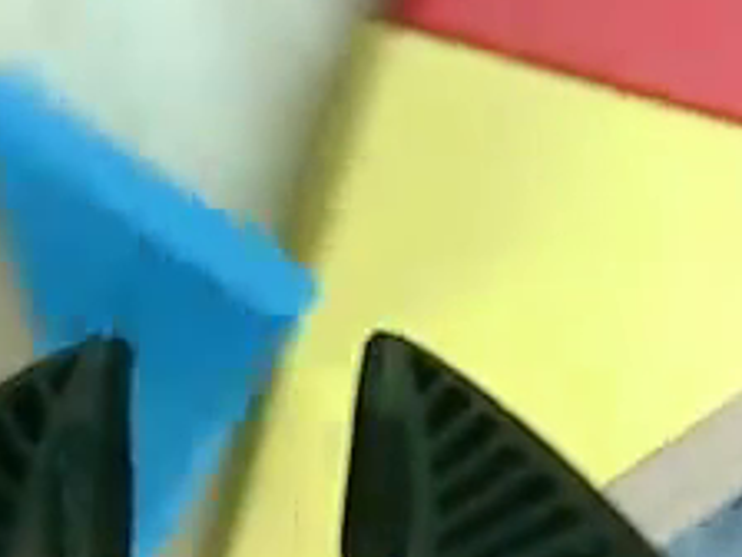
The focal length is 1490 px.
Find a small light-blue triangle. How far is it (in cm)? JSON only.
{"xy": [114, 250], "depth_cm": 12.7}
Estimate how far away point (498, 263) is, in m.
0.14
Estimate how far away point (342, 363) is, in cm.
13.7
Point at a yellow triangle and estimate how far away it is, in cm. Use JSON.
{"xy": [614, 253], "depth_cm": 14.1}
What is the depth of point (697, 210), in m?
0.14
